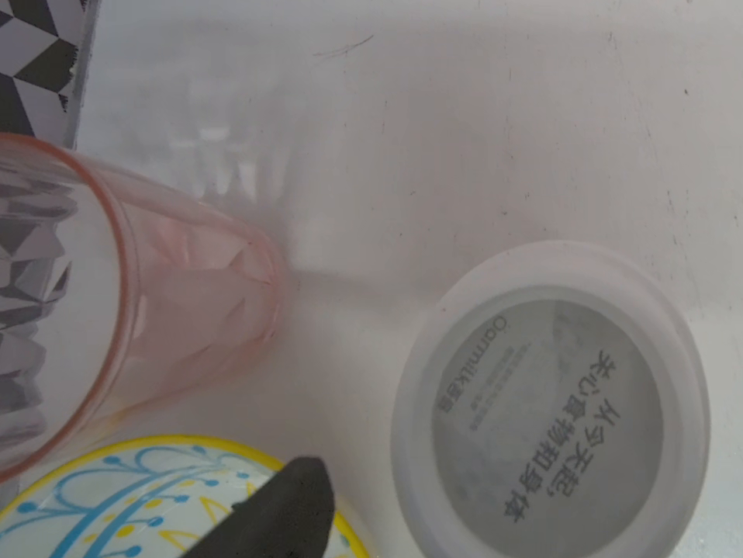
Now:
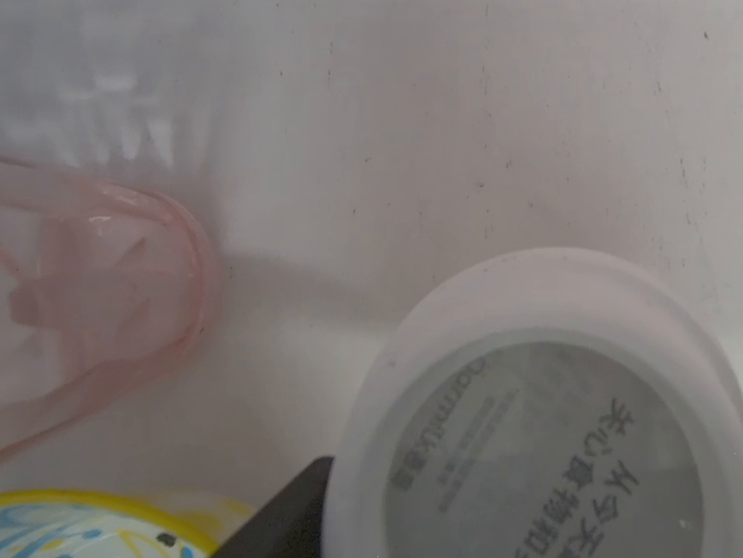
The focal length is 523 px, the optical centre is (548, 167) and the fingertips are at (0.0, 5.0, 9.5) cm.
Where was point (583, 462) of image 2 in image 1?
[578, 400]
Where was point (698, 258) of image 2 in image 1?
[683, 270]
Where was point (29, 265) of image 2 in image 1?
[181, 258]
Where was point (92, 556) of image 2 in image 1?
[207, 496]
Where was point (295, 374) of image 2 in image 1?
[347, 369]
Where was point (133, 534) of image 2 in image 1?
[242, 481]
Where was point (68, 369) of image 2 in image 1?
[194, 343]
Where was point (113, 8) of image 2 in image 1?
[216, 74]
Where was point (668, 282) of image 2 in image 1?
[651, 275]
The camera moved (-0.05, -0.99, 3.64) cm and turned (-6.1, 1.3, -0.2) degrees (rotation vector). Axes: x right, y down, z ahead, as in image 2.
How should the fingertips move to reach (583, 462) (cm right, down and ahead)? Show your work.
Same point in image 1: (578, 400)
Lens distortion: small
Corrected for the turn = (578, 400) rotated by (6.1, -1.3, 0.2) degrees = (564, 336)
Parallax in y = 336 − 462 = -126 px
Pixels from centre = 336 − 167 = 169 px
Depth = (focal length × move down − pixels from centre × move ahead) / parallax = (523 × (-0.99) − 169 × 3.64) / (-126) = (-517.77 − 615.16) / (-126) = -1132.93 / (-126) = 9.0 cm
Right of the camera ≈ 0.6 cm
Down from the camera ≈ 4.7 cm
From the fingertips = (right, down, depth) − fingertips = (0.6, 4.7, 9.0) − (0.0, 5.0, 9.5) = (0.6, -0.3, -0.5) cm
Between the fingers? yes
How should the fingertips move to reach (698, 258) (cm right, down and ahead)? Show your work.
Same point in image 1: (683, 270)
Lens distortion: small
Corrected for the turn = (683, 270) rotated by (6.1, -1.3, 0.2) degrees = (668, 213)
Parallax in y = 213 − 258 = -45 px
Pixels from centre = 213 − 167 = 46 px
Depth = (focal length × move down − pixels from centre × move ahead) / parallax = (523 × (-0.99) − 46 × 3.64) / (-45) = (-517.77 − 167.44) / (-45) = -685.21 / (-45) = 15.2 cm
Right of the camera ≈ 4.3 cm
Down from the camera ≈ 2.4 cm
From the fingertips = (right, down, depth) − fingertips = (4.3, 2.4, 15.2) − (0.0, 5.0, 9.5) = (4.3, -2.6, 5.7) cm
Between the fingers? no
